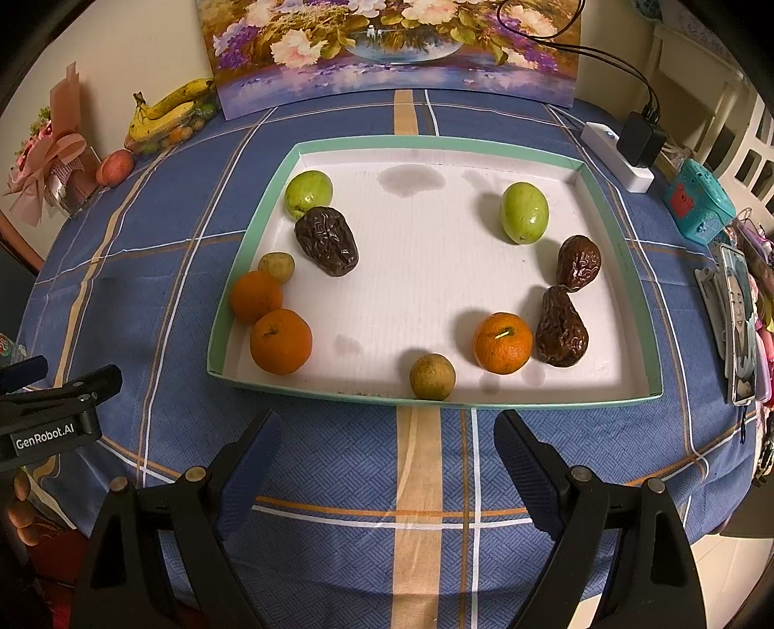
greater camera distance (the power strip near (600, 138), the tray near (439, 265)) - The power strip
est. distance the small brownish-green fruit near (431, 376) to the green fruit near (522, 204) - 5.5 inches
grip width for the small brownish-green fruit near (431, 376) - 1.0 inches
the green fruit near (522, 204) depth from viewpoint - 7.1 inches
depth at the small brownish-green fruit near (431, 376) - 6.0 inches
